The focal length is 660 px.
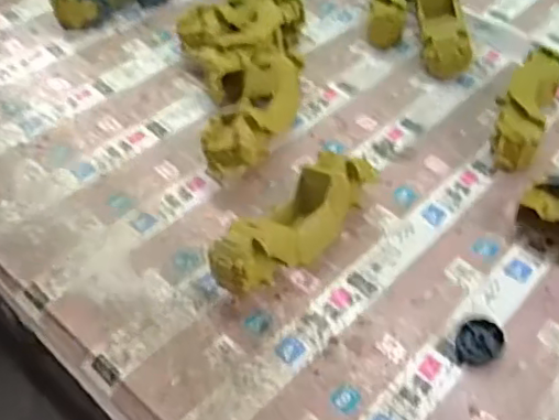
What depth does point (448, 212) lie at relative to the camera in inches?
23.95

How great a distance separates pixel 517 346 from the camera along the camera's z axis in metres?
0.510

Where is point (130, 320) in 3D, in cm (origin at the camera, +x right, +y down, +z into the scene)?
(-11.5, 8.7, 55.9)

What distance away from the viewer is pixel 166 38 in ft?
2.663

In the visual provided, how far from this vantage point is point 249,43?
0.718 metres

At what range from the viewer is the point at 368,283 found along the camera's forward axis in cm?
56.3

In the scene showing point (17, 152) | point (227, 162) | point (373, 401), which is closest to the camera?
point (373, 401)

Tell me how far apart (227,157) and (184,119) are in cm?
12.0

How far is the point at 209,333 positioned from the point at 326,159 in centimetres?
18.2

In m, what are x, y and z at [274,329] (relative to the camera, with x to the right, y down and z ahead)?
(-0.001, 0.095, 0.545)

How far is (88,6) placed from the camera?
808 mm

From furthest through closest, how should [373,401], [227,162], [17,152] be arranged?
[17,152], [227,162], [373,401]

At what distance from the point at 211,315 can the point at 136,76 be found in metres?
0.332

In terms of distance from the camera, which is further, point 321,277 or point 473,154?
point 473,154

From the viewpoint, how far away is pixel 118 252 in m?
0.601

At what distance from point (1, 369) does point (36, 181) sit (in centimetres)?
73.3

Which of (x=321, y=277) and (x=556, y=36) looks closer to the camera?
(x=321, y=277)

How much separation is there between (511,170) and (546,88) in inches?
4.76

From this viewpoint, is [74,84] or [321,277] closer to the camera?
[321,277]

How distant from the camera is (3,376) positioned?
127.3cm

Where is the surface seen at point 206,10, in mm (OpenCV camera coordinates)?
(-79, -225, 751)

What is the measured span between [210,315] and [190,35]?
336 millimetres

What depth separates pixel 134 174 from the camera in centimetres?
66.9
